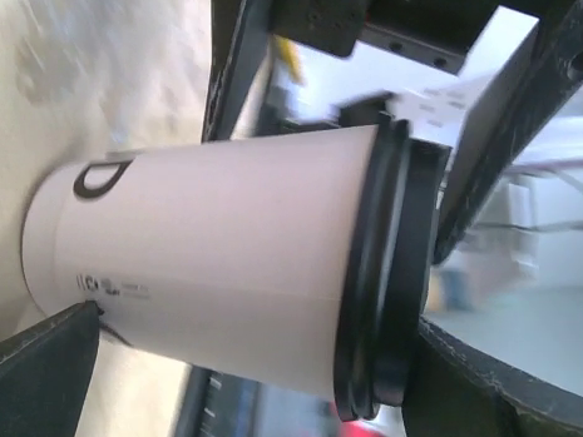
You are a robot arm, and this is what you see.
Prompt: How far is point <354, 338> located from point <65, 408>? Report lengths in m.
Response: About 0.072 m.

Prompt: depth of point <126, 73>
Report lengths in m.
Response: About 0.219 m.

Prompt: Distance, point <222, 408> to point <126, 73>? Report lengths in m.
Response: About 0.236 m.

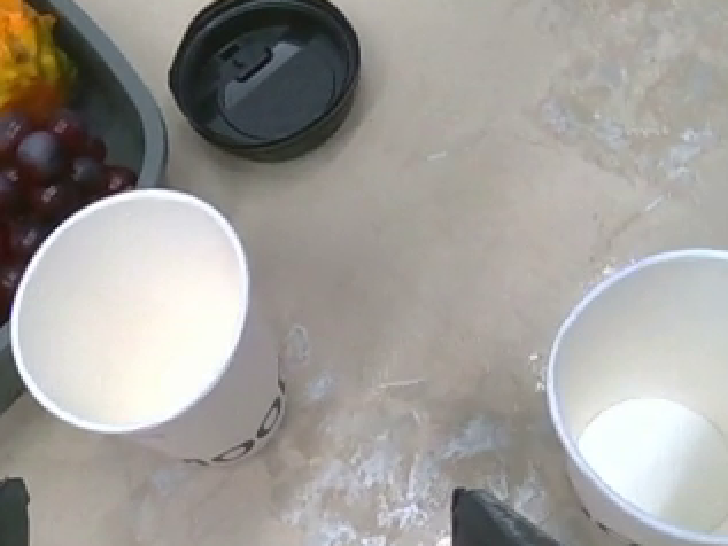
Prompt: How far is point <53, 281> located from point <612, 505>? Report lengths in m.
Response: About 0.206 m.

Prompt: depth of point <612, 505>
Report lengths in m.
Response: About 0.275 m.

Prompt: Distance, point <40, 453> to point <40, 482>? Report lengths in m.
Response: About 0.014 m.

